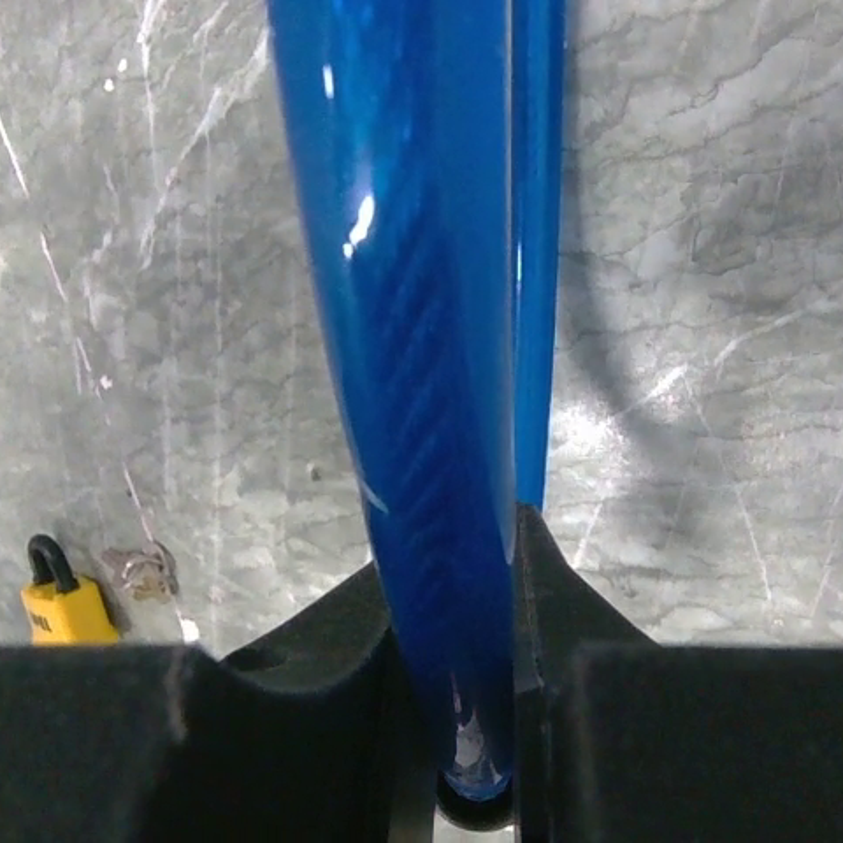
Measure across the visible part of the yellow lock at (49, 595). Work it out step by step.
Real span ≈ 3.7 cm
Edges: (24, 602), (95, 583)
Span in the image = √((95 - 24)² + (602 - 583)²) = 73 px
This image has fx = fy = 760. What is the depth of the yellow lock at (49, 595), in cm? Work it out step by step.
Distance from the camera = focal length · real span / span in the image = 760 · 3.7 / 73 = 38.5 cm
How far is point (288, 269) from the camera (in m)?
0.24
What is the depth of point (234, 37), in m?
0.22
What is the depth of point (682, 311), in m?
0.19
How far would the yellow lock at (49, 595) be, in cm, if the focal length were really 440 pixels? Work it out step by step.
Distance from the camera = focal length · real span / span in the image = 440 · 3.7 / 73 = 22.3 cm
